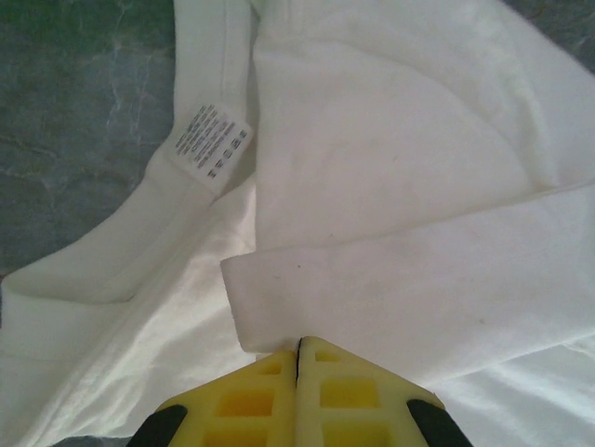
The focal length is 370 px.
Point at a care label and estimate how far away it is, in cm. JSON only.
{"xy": [209, 148], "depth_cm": 15.1}
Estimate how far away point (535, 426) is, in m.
0.201
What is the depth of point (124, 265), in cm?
14.6
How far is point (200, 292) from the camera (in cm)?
14.7
